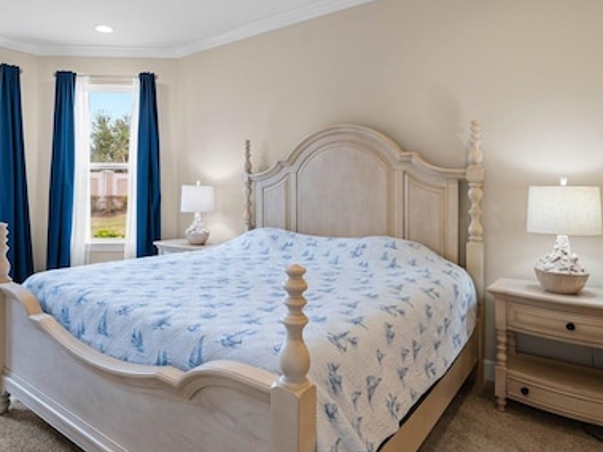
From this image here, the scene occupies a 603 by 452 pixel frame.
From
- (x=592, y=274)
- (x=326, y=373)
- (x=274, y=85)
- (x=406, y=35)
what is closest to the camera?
(x=326, y=373)

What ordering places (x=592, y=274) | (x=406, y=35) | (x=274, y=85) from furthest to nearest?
1. (x=274, y=85)
2. (x=406, y=35)
3. (x=592, y=274)

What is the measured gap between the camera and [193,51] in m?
4.44

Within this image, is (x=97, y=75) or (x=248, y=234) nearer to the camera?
(x=248, y=234)

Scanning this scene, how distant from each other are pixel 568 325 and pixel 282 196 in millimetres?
2086

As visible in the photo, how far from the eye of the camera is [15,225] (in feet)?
13.2

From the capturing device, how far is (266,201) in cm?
386

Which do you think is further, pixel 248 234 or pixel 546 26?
pixel 248 234

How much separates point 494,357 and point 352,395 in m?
1.89

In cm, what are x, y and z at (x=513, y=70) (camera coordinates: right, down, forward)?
(125, -95, 294)

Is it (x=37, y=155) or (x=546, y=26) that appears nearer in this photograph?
(x=546, y=26)

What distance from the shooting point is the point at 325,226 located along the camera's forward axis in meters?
3.52

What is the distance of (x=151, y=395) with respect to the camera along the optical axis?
1.57 meters

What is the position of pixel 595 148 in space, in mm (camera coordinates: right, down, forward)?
(1584, -432, 2753)

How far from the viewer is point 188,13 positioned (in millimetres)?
3635

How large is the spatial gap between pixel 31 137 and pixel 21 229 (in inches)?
38.6

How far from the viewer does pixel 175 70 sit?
459cm

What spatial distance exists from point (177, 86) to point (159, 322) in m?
3.56

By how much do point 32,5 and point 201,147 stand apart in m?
1.89

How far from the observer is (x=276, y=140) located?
3.95 metres

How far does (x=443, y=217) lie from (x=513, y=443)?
131 centimetres

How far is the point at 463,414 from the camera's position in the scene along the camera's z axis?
8.52 ft

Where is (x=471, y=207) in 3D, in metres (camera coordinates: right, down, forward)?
(1.02, -0.12, 3.00)
